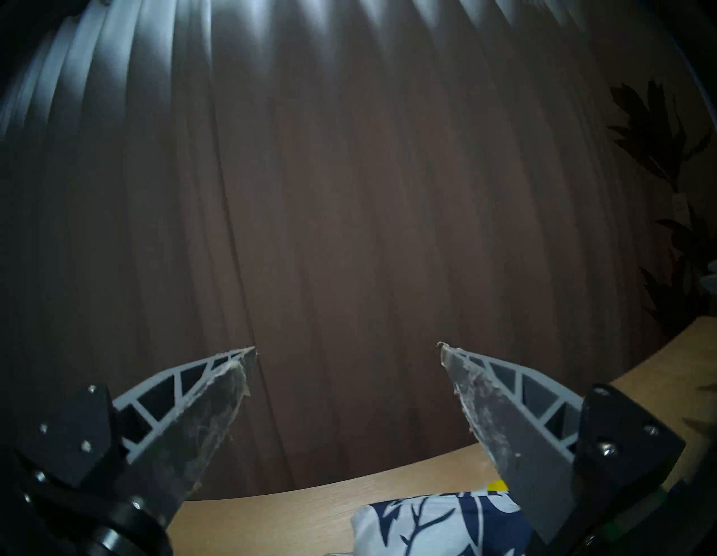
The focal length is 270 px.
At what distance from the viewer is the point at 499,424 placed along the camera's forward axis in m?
0.073

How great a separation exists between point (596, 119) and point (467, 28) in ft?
2.240

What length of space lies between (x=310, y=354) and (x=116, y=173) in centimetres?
88.9

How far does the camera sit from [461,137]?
87.9 centimetres

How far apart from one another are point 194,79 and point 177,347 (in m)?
0.903

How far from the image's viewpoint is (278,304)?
2.761 ft

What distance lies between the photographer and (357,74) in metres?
0.880

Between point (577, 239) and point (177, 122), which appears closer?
point (177, 122)

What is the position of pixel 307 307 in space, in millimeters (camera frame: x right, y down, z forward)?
(-140, 97, 850)

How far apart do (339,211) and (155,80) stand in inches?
33.00

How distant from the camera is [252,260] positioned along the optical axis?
83.7 centimetres

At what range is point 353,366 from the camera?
0.855 m

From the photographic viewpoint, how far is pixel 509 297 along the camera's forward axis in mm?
884

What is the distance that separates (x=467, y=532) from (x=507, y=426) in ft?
0.521

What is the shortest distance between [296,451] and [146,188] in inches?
38.60

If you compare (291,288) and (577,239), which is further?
(577,239)

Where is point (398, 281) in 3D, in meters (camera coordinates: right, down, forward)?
(0.148, 0.018, 0.868)

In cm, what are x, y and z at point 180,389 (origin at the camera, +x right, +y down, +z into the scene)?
(-5.0, 3.3, 7.4)

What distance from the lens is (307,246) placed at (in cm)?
85.3

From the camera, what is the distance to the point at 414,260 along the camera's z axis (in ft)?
2.850
